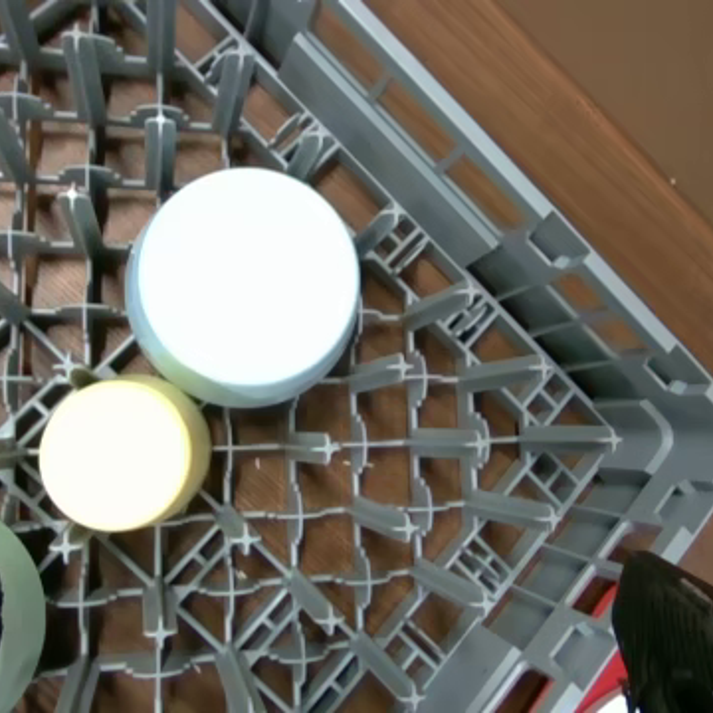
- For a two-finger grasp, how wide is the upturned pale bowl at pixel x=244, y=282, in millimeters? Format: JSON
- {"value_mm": 107}
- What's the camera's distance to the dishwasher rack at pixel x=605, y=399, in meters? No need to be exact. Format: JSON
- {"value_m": 0.40}
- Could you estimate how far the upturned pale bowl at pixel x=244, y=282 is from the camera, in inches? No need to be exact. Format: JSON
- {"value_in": 11}
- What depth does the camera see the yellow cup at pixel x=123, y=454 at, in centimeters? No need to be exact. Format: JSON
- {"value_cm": 24}
